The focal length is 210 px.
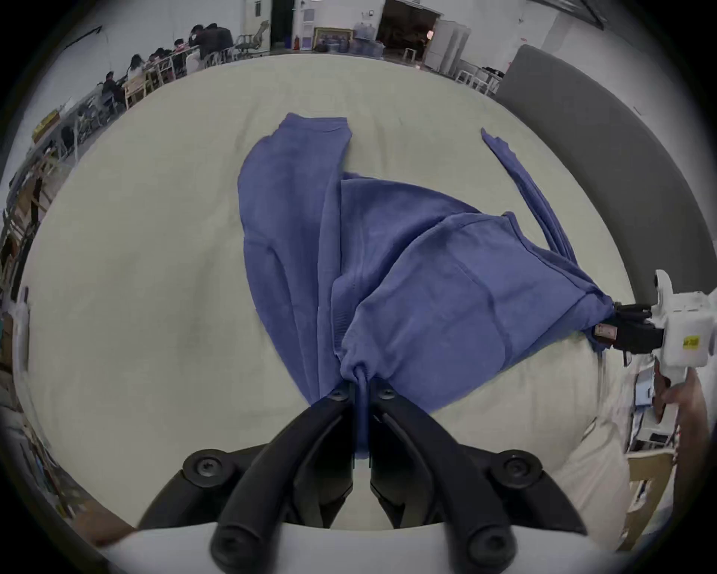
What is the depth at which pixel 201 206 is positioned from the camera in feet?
0.491

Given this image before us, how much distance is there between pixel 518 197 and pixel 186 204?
419 mm

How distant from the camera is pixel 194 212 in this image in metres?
0.146

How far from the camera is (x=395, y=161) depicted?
21.2 centimetres

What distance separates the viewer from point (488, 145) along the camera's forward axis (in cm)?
30.1

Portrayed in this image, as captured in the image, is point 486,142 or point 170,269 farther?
point 486,142

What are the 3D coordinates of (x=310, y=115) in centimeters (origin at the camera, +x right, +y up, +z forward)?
(-6.9, 24.7, 23.5)

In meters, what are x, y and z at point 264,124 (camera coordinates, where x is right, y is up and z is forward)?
(-0.126, 0.219, 0.213)

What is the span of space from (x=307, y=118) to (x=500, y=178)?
298 mm

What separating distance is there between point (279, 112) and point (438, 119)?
292 mm

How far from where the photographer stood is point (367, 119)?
251 millimetres

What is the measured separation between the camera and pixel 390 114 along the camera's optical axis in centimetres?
27.3

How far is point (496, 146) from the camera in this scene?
0.296 m

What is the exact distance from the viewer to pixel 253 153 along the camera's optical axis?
0.183m

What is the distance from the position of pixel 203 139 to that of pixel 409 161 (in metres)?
0.277

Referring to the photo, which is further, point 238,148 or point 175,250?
point 238,148

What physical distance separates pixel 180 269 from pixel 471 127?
1.789 feet

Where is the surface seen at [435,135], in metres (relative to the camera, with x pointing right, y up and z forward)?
(0.123, 0.243, 0.269)

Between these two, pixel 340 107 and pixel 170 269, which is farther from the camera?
pixel 340 107

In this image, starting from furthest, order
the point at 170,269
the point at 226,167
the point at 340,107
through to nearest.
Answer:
the point at 340,107, the point at 226,167, the point at 170,269

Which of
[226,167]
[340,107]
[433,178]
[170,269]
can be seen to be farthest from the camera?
[340,107]

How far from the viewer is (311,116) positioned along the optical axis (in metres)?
0.234

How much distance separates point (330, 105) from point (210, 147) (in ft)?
0.653
